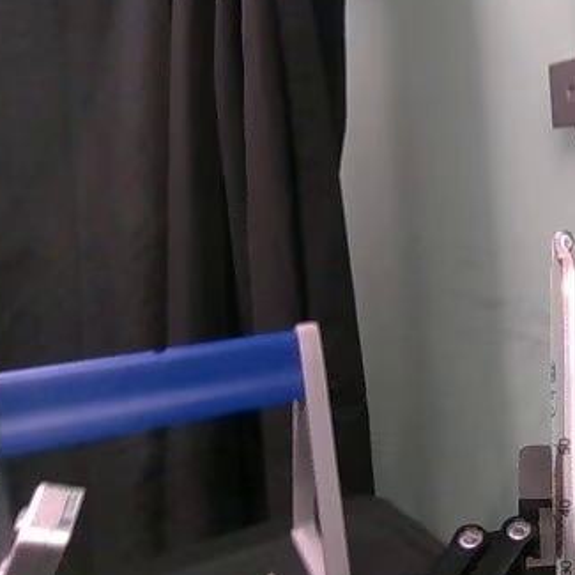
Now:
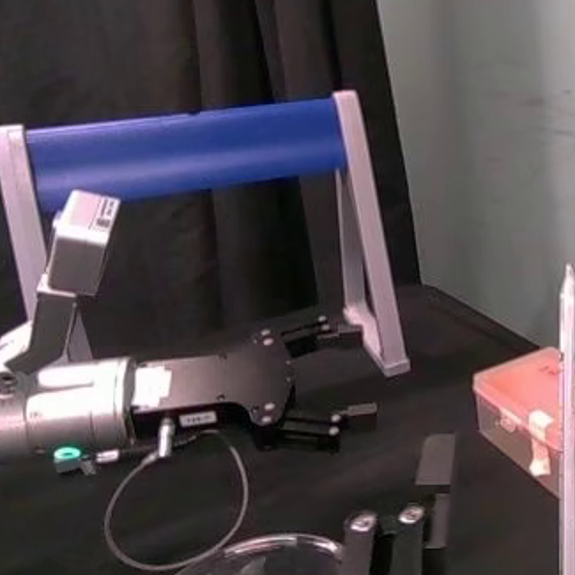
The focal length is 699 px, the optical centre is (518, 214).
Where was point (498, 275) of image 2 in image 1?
[452, 469]
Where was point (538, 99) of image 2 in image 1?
[494, 303]
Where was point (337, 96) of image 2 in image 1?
[299, 329]
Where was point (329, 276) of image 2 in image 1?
[280, 485]
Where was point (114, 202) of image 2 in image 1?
[77, 496]
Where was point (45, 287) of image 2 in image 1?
out of view
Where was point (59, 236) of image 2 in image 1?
[21, 539]
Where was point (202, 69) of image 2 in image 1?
[170, 268]
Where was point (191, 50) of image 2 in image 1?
[161, 248]
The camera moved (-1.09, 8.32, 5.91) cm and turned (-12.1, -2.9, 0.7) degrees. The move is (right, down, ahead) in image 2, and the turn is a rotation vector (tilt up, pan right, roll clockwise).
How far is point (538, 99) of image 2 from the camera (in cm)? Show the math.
Same point in image 1: (494, 303)
Lens distortion: small
Without the rotation = (494, 303) rotated by (12.1, 2.9, -0.7) degrees = (530, 155)
Shift in y = 155 - 99 = 56 px
Pixels from centre = 155 - 214 = -59 px
Depth = (focal length * move down - pixels from centre * move ahead) / shift = (699 * 8.32 - (-59) * 5.91) / 56 = (5815.68 - (-348.69)) / 56 = 6164.37 / 56 = 110.1 cm
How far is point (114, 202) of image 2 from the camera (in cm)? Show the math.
Same point in image 1: (77, 496)
Lens distortion: too large to triangulate
Depth by eye: about 37.4 cm
